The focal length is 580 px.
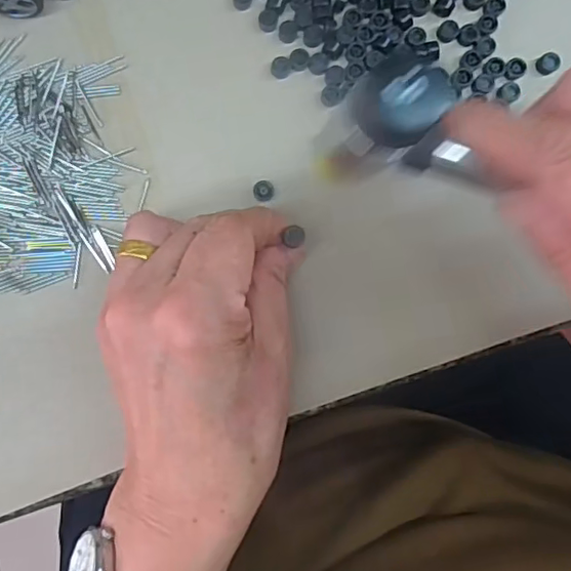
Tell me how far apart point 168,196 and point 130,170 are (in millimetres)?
21

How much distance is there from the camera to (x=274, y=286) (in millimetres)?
234

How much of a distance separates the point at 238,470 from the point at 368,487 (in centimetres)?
10.8

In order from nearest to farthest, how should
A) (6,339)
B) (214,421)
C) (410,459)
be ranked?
1. (214,421)
2. (6,339)
3. (410,459)

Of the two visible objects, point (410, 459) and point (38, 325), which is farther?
point (410, 459)

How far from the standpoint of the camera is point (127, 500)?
0.222m

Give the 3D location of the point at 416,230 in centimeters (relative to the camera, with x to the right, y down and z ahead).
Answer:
(5.9, -2.6, 27.1)

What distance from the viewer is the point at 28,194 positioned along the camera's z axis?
248 mm

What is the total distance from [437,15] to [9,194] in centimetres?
21.1

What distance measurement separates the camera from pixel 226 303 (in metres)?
0.194

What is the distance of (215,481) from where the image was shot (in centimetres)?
20.2

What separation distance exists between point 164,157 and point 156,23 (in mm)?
64

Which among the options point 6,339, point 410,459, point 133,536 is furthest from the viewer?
point 410,459

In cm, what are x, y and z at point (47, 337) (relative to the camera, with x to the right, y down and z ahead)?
(-10.5, 2.3, 24.9)

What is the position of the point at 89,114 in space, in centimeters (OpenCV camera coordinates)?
(-9.0, -7.8, 25.3)

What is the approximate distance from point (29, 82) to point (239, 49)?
0.098 m

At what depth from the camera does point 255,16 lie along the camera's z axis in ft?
0.849

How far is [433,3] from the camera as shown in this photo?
26.4cm

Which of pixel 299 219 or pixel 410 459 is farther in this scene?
pixel 410 459

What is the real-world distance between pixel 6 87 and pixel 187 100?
0.084m

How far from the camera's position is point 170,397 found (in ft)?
0.642

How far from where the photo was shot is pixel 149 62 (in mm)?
255

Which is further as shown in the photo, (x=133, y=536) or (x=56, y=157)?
(x=56, y=157)
